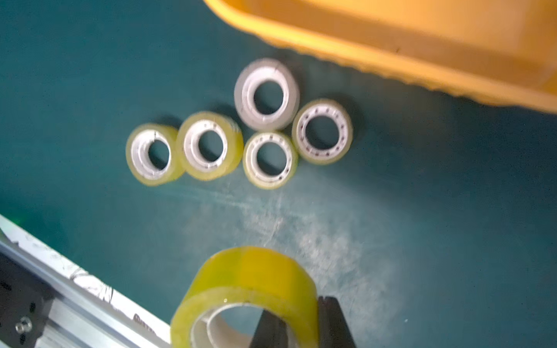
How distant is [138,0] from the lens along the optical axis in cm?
21.8

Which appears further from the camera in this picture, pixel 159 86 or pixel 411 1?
pixel 159 86

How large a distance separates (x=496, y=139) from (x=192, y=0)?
0.244 metres

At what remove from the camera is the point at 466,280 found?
183mm

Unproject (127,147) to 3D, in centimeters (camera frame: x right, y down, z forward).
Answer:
(-11.7, -1.9, 20.8)

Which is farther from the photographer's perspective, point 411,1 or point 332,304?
point 411,1

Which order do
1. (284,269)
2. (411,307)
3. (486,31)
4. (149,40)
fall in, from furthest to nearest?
(149,40) > (411,307) > (486,31) > (284,269)

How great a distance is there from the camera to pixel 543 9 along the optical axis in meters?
0.158

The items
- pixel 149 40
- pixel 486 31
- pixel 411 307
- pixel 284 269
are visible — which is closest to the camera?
pixel 284 269

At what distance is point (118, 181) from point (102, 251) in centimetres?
6.4

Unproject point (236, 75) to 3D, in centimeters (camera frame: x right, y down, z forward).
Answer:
(-3.2, -7.2, 20.6)

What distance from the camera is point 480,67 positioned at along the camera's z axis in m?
0.168

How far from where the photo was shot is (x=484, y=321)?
18.2 centimetres

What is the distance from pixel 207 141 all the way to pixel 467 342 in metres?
0.243

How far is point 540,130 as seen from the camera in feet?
0.547

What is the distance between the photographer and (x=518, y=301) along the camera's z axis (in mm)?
177

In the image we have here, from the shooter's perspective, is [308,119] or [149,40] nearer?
[308,119]

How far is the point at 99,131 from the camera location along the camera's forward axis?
0.234 m

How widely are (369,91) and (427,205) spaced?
0.088m

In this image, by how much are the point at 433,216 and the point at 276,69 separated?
0.491ft

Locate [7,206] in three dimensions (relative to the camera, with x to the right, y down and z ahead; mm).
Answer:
(-259, 29, 260)

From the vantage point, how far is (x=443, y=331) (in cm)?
18.8

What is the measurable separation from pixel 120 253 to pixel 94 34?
178 millimetres
